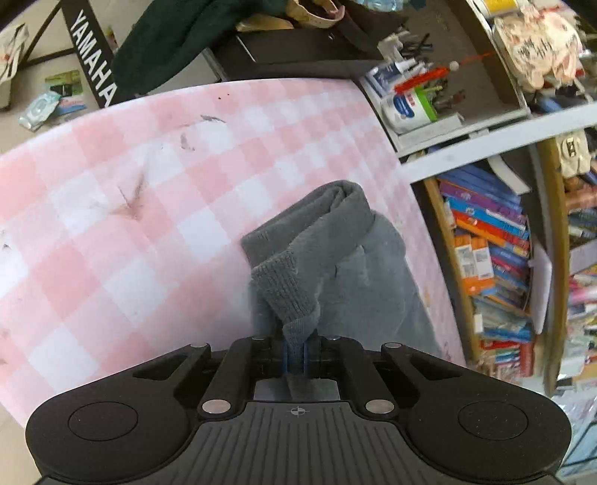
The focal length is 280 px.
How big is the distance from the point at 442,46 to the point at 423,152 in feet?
1.161

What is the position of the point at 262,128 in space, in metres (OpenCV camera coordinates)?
(-0.030, -0.105, 0.209)

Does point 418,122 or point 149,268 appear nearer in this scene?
point 149,268

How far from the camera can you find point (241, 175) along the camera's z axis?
0.598 ft

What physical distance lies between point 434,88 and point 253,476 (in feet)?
2.268

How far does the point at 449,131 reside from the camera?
47.0 centimetres

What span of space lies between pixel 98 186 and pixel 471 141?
1.749 ft

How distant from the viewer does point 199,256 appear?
0.147 meters

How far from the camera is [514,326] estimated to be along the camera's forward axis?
2.089 feet

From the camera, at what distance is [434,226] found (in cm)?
59.5

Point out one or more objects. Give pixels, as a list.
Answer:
- grey garment [335, 257]
- Yamaha stand [93, 63]

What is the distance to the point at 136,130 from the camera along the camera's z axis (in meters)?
0.126

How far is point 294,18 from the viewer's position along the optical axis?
257 millimetres

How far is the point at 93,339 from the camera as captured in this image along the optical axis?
0.094 m

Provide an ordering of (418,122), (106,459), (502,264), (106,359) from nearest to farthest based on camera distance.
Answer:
(106,459), (106,359), (418,122), (502,264)

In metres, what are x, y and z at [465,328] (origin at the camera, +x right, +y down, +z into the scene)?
(0.499, 0.214, 0.709)

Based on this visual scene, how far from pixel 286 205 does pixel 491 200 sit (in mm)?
544
